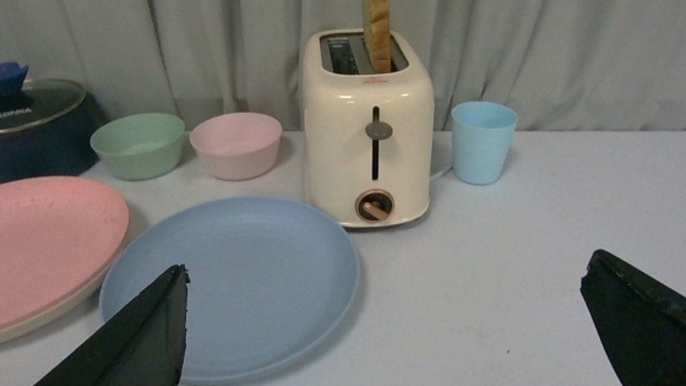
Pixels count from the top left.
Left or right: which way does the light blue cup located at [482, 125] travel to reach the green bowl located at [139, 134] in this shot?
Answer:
left
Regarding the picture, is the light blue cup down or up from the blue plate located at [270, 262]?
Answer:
up
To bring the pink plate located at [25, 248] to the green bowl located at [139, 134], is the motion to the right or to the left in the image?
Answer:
right
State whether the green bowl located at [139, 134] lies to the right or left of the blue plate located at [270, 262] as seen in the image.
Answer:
left
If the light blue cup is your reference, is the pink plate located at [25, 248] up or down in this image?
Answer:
down
